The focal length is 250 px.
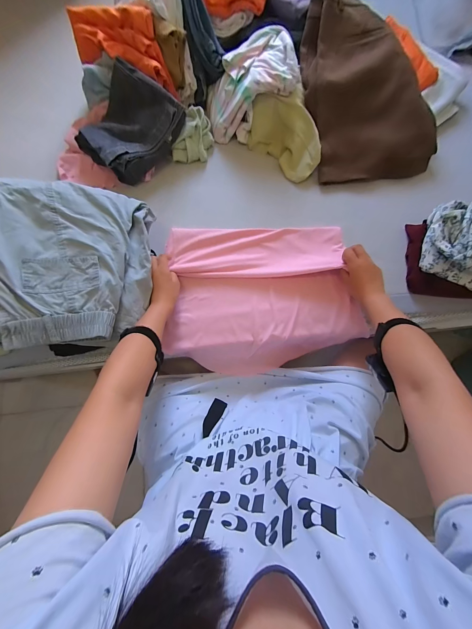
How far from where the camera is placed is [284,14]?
1.950ft

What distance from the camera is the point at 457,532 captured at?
0.198 metres

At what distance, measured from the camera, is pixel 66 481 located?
235mm

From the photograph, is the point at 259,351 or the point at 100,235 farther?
the point at 259,351

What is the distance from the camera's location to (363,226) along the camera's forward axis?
0.622 m

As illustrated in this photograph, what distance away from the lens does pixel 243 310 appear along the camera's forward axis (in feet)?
1.906

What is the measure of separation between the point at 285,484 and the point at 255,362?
343 millimetres

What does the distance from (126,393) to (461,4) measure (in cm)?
122.5

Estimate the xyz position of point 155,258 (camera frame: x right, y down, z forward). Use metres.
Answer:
(-0.176, -0.122, 0.545)

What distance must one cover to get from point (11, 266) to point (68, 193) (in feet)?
0.537

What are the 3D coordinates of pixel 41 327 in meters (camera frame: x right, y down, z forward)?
(-0.313, 0.020, 0.402)

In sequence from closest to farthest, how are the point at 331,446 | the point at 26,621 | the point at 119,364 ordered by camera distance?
the point at 26,621 < the point at 119,364 < the point at 331,446

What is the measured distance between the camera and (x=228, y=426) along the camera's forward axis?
0.483m

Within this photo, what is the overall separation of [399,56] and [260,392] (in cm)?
84.2

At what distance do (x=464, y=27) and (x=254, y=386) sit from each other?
3.610 ft

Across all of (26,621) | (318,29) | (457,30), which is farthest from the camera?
(457,30)

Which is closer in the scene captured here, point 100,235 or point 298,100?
point 100,235

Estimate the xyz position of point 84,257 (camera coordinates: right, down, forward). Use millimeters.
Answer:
(-266, -100, 441)

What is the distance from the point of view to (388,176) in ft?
2.039

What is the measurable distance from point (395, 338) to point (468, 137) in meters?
0.640

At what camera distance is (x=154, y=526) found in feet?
0.759

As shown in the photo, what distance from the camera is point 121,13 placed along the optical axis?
0.549 metres
